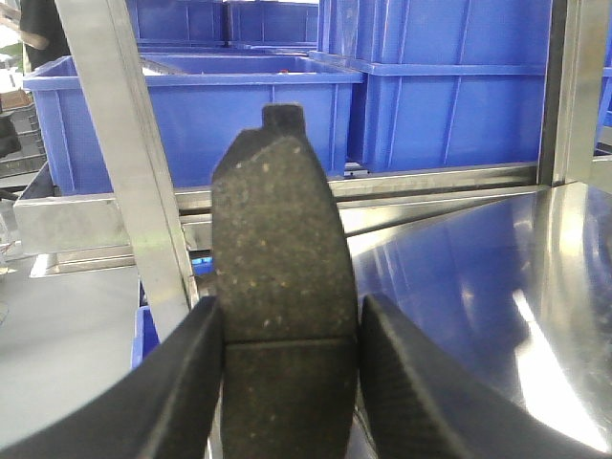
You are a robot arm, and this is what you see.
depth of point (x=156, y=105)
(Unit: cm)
65.8 cm
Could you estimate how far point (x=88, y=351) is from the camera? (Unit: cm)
181.9 cm
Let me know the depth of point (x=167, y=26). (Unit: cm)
153.7 cm
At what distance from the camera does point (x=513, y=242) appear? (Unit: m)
0.593 m
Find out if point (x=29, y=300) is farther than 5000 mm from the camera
no
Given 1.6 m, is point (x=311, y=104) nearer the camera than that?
yes
